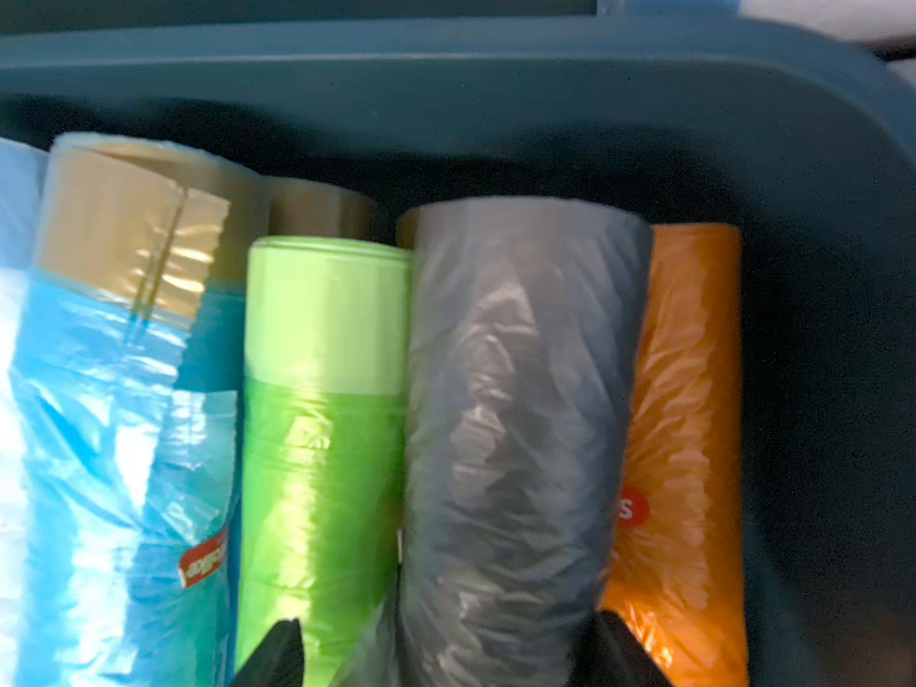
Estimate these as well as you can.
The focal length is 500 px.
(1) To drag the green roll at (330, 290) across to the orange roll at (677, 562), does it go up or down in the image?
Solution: Down.
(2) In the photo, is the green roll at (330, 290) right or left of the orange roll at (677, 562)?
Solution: Left.
